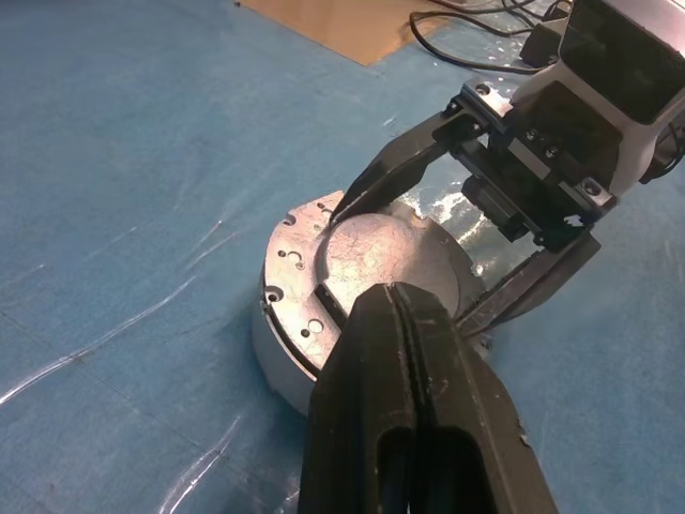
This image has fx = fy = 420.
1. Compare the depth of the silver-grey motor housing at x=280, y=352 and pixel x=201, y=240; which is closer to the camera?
silver-grey motor housing at x=280, y=352
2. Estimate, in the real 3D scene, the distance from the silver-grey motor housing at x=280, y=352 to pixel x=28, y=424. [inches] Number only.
3.1
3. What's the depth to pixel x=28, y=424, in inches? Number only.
5.0
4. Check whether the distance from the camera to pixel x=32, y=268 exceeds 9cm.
Yes
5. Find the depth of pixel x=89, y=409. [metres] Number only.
0.136
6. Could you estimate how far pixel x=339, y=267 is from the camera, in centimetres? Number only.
15.0
